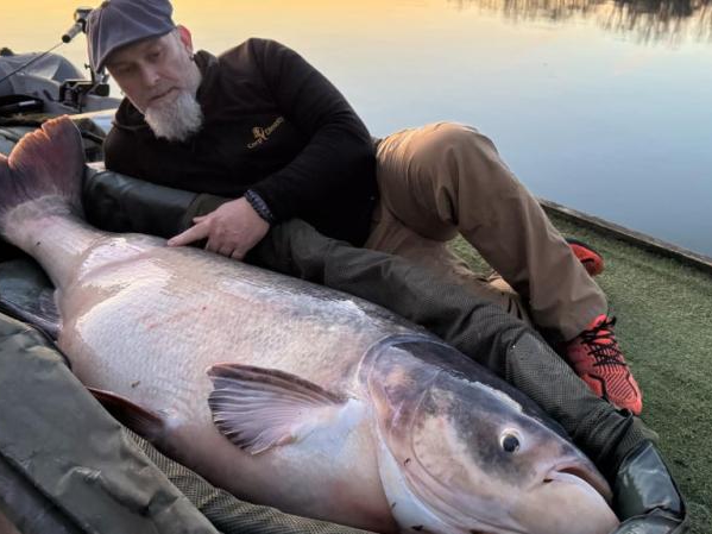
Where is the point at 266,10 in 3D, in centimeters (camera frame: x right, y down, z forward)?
(-222, -641, 1619)

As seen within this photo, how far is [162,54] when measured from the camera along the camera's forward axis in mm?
2539

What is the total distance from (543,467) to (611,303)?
6.07ft

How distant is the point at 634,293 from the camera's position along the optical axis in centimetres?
312

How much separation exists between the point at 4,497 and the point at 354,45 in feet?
38.5

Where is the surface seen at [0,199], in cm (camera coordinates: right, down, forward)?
(-143, -27, 266)

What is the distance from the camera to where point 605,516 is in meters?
1.33

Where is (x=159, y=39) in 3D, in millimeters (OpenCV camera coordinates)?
(-746, -866, 2491)

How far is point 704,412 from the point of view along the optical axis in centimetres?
234

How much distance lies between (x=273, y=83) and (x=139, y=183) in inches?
28.6

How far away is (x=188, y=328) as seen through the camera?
1.93 metres

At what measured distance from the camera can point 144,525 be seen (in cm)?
118

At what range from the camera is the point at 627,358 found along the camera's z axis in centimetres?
264

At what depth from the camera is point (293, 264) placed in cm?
238

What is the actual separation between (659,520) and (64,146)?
2659mm

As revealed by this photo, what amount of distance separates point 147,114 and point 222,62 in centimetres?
40

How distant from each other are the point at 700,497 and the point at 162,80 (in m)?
2.41

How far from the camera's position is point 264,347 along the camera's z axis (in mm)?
1815

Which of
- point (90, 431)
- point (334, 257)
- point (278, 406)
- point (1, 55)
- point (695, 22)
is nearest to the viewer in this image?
point (90, 431)

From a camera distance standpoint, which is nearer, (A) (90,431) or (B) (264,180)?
(A) (90,431)

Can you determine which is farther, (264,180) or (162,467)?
(264,180)

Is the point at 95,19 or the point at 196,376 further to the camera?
the point at 95,19

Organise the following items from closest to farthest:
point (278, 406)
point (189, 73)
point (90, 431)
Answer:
point (90, 431) < point (278, 406) < point (189, 73)
